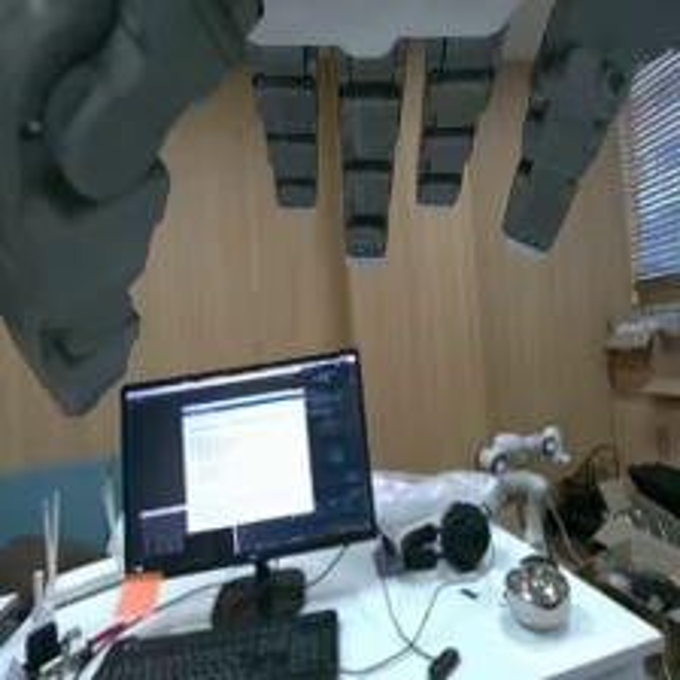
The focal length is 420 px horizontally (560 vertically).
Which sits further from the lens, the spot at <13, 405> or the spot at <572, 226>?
The spot at <572, 226> is further away.
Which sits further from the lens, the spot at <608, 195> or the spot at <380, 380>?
The spot at <608, 195> is further away.
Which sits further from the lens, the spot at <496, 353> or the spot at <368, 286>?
The spot at <496, 353> is further away.
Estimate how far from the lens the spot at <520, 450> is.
The depth is 2.60 m.
